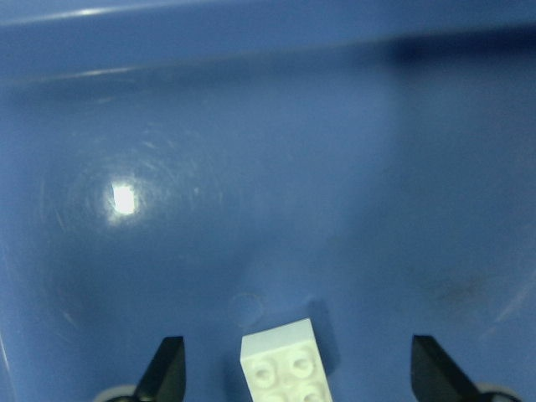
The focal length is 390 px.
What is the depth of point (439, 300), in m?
0.179
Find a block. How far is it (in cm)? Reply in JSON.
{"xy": [280, 358], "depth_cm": 16.1}
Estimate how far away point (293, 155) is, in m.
0.167
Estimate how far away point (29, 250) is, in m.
0.173
